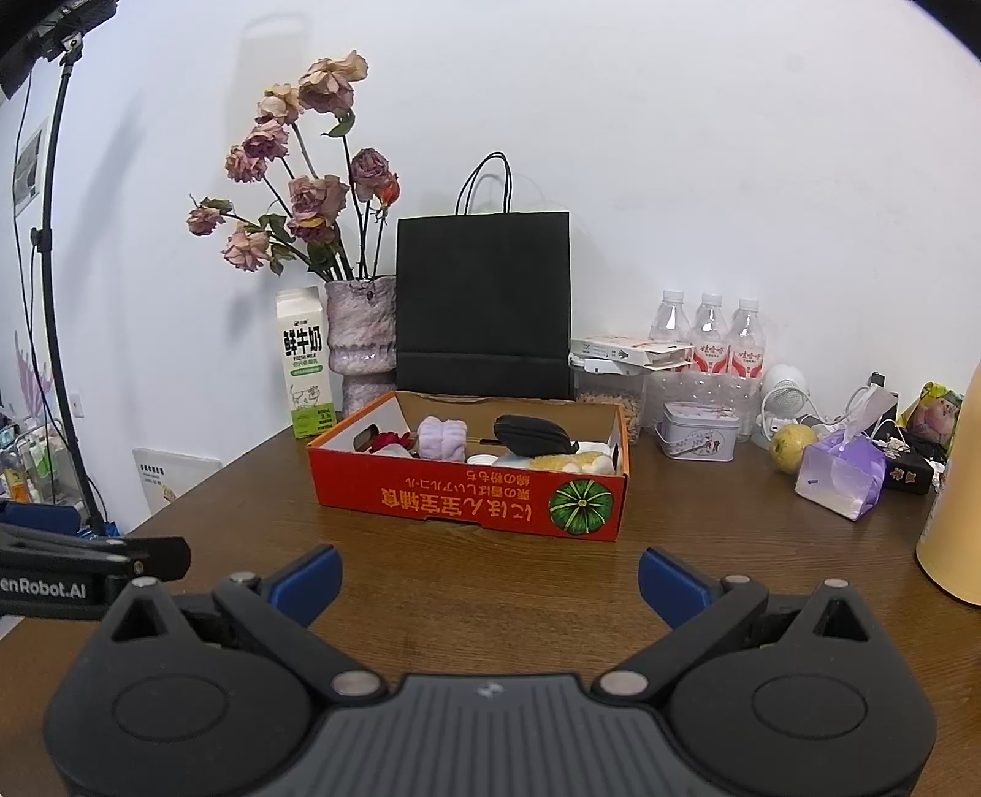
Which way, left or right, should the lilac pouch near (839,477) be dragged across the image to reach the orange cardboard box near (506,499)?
Left
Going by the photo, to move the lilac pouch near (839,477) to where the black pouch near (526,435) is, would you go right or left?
Left
